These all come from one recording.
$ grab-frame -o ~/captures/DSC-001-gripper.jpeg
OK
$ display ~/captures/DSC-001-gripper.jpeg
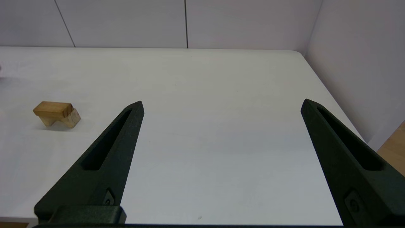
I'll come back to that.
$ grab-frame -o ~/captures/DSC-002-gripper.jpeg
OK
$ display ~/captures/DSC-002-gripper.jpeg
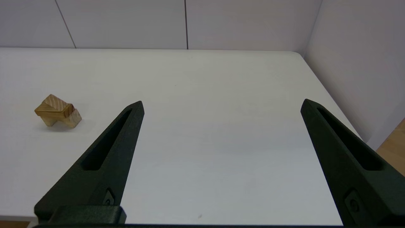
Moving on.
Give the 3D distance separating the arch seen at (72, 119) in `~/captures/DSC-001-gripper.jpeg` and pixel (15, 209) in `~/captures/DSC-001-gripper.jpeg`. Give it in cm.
The vector from the arch seen at (72, 119) in `~/captures/DSC-001-gripper.jpeg` to pixel (15, 209) in `~/captures/DSC-001-gripper.jpeg` has a length of 16.5cm.
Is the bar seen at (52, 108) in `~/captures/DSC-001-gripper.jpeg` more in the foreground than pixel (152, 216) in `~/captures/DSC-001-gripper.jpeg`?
No
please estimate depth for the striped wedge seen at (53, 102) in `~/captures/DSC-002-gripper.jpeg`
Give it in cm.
The estimated depth of the striped wedge seen at (53, 102) in `~/captures/DSC-002-gripper.jpeg` from the camera is 37.7cm.
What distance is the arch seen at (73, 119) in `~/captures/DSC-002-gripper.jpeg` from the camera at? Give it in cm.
Relative to the camera, the arch seen at (73, 119) in `~/captures/DSC-002-gripper.jpeg` sits at a depth of 39.4cm.
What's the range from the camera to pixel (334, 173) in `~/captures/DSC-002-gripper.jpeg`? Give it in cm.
Pixel (334, 173) in `~/captures/DSC-002-gripper.jpeg` is at a depth of 8.9cm.
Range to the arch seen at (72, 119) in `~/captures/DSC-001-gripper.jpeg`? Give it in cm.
The arch seen at (72, 119) in `~/captures/DSC-001-gripper.jpeg` lies at roughly 39.0cm from the camera.
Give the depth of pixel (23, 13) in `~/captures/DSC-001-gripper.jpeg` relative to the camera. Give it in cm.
Along the camera's viewing axis, pixel (23, 13) in `~/captures/DSC-001-gripper.jpeg` is 61.8cm out.
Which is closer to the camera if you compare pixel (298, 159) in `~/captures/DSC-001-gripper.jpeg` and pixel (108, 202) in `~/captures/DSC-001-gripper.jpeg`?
Measured from the camera, the closer of pixel (298, 159) in `~/captures/DSC-001-gripper.jpeg` and pixel (108, 202) in `~/captures/DSC-001-gripper.jpeg` is pixel (108, 202) in `~/captures/DSC-001-gripper.jpeg`.
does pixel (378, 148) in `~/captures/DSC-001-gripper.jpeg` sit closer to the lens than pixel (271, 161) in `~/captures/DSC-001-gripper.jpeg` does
No
